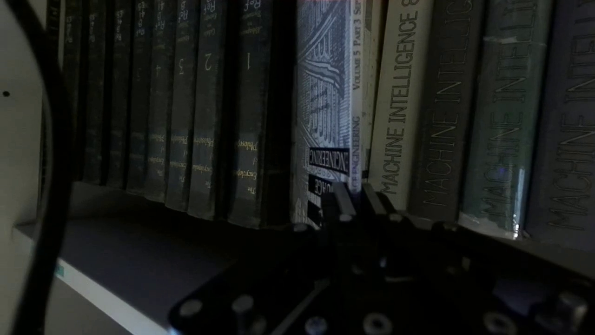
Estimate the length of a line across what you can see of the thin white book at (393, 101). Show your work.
Physical span: about 4.0 cm
Edge pixels: (376, 100), (420, 105)
Span in pixels = sqrt((420 - 376)^2 + (105 - 100)^2) = 44 px
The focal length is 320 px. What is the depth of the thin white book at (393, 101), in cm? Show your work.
Depth = focal length * physical span / span in pixels = 320 * 4.0 / 44 = 29.1 cm
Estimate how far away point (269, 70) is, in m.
0.289
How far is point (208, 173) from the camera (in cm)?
31.4
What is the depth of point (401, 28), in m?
0.287
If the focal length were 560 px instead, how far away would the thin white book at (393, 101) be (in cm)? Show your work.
Depth = focal length * physical span / span in pixels = 560 * 4.0 / 44 = 50.9 cm
